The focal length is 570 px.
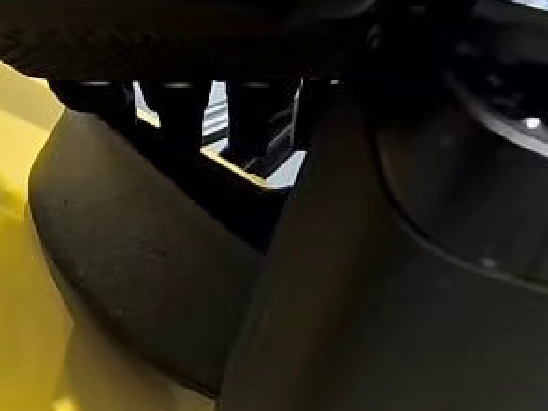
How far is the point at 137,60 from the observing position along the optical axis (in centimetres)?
7.6

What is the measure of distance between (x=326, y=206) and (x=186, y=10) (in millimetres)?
24

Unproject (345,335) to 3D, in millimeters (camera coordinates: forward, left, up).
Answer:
(59, -7, -13)

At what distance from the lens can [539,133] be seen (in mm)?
49

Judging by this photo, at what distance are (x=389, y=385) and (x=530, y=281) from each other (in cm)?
1.8

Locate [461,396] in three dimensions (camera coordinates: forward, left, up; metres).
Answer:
(0.059, -0.018, -0.019)

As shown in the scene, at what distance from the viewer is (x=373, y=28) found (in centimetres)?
5.9

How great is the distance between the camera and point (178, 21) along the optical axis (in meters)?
0.055

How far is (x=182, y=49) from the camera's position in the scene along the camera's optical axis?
2.82 inches

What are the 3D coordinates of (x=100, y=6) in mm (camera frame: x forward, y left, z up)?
(53, 17, 19)

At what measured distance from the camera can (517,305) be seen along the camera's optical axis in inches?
2.07

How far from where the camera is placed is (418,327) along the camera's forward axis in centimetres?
5.6

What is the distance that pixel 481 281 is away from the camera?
52 millimetres

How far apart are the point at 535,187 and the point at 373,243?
1.4 centimetres

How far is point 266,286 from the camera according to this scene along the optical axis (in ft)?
0.230
